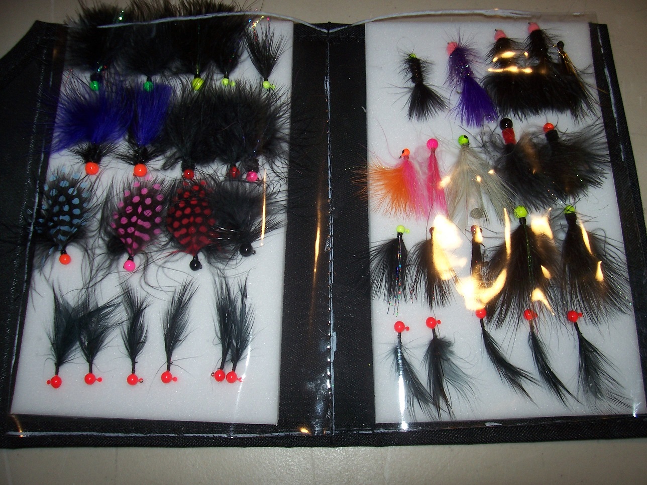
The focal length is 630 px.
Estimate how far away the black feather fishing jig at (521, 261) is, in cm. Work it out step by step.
Edges: (516, 206), (519, 322)
Physical size: about 5.9 cm
Apparent size = sqrt((519 - 516)^2 + (322 - 206)^2) = 116 px
Distance from the camera = focal length * physical size / apparent size = 630 * 5.9 / 116 = 32.0 cm
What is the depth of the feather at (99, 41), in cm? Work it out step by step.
Edges: (108, 4), (93, 89)
Physical size: about 4.9 cm
Apparent size = sqrt((108 - 93)^2 + (89 - 4)^2) = 86 px
Distance from the camera = focal length * physical size / apparent size = 630 * 4.9 / 86 = 35.9 cm
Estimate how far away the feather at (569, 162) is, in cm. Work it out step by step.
Edges: (574, 132), (574, 199)
Physical size: about 3.6 cm
Apparent size = 199 - 132 = 67 px
Distance from the camera = focal length * physical size / apparent size = 630 * 3.6 / 67 = 33.9 cm
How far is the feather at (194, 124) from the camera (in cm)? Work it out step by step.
Edges: (189, 88), (183, 172)
Physical size: about 4.6 cm
Apparent size = sqrt((189 - 183)^2 + (172 - 88)^2) = 84 px
Distance from the camera = focal length * physical size / apparent size = 630 * 4.6 / 84 = 34.5 cm
